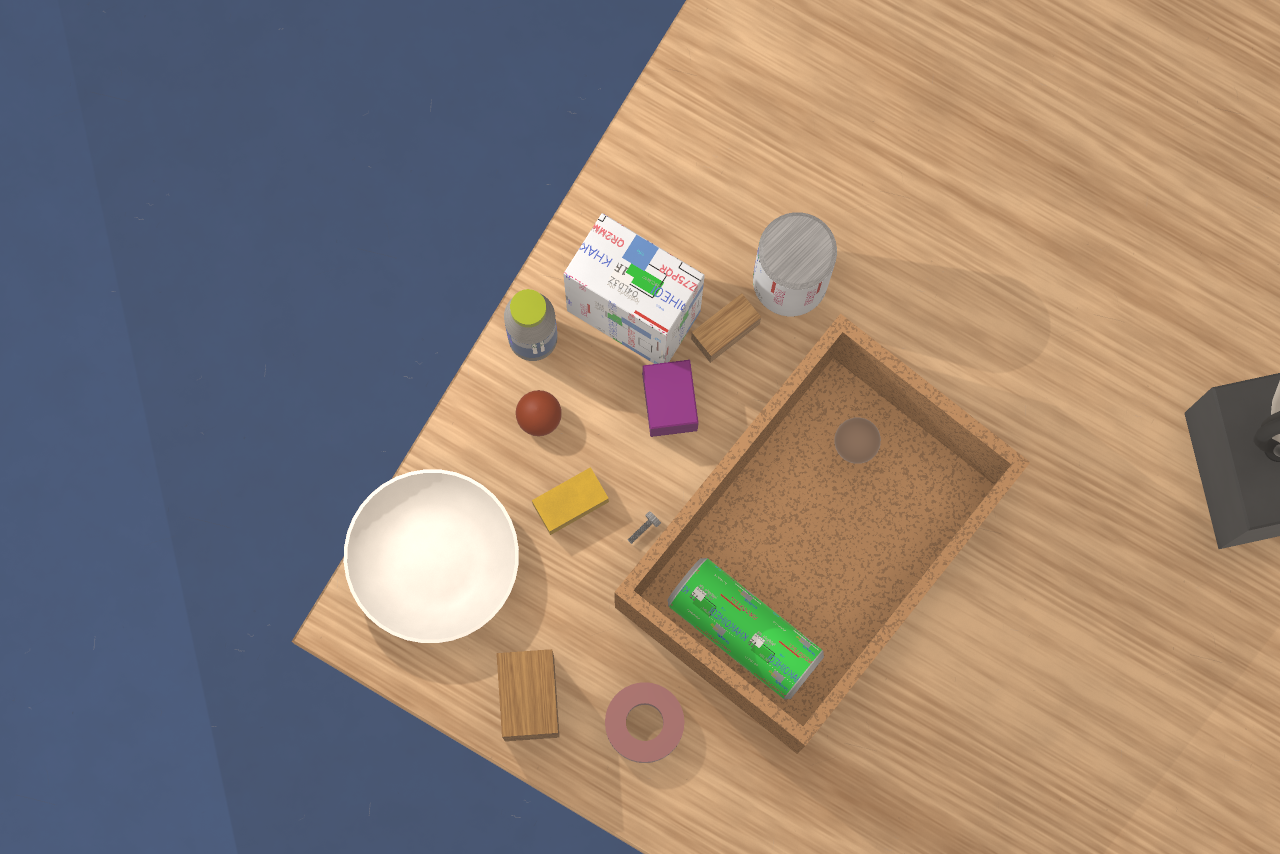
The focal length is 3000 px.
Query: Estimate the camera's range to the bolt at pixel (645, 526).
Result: approx. 8.5 feet
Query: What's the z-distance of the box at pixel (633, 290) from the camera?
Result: approx. 8.1 feet
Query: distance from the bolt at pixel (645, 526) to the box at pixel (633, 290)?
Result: approx. 0.7 feet
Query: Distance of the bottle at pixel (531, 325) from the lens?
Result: approx. 8.2 feet
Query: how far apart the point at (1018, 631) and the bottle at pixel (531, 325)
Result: approx. 1.6 feet
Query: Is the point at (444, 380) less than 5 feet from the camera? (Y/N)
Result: N
